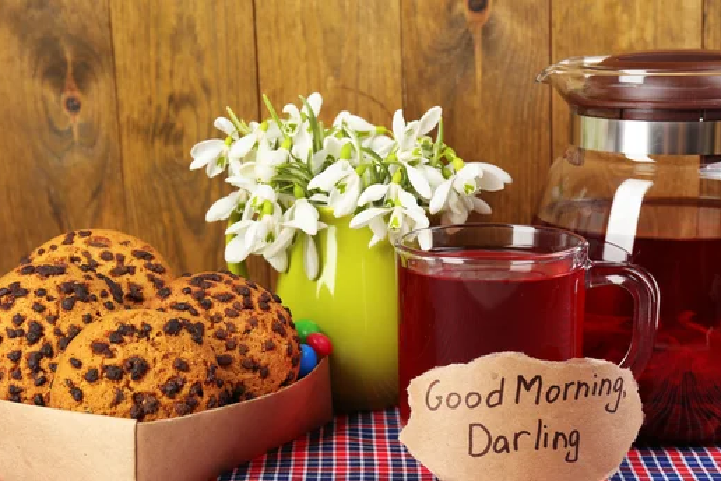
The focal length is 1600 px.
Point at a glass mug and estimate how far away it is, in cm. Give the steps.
Position in the image: (505, 297)
Edges: (398, 299), (656, 291)
Size in the image = √((656 − 398)² + (299 − 291)²) = 258 px
Actual size ≈ 10.8 cm
Distance from the camera = focal length × actual size ÷ size in the image = 1600 × 10.8 ÷ 258 = 67.0 cm
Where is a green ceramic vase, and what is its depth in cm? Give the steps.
Position in the image: (351, 312)
Edges: (324, 210), (375, 408)
Size in the image = √((375 − 324)² + (408 − 210)²) = 204 px
Actual size ≈ 9.7 cm
Distance from the camera = focal length × actual size ÷ size in the image = 1600 × 9.7 ÷ 204 = 76.1 cm
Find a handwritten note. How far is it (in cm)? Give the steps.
Position in the image: (523, 422)
Edges: (403, 431), (640, 417)
Size in the image = √((640 − 403)² + (431 − 417)²) = 237 px
Actual size ≈ 9.8 cm
Distance from the camera = focal length × actual size ÷ size in the image = 1600 × 9.8 ÷ 237 = 66.2 cm
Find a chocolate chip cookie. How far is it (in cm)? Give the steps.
Position in the image: (140, 368)
Edges: (57, 369), (220, 367)
Size in the image = √((220 − 57)² + (369 − 367)²) = 163 px
Actual size ≈ 6.6 cm
Distance from the camera = focal length × actual size ÷ size in the image = 1600 × 6.6 ÷ 163 = 64.8 cm
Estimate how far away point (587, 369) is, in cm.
65.6
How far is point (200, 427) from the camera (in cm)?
65.4
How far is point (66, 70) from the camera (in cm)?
82.8
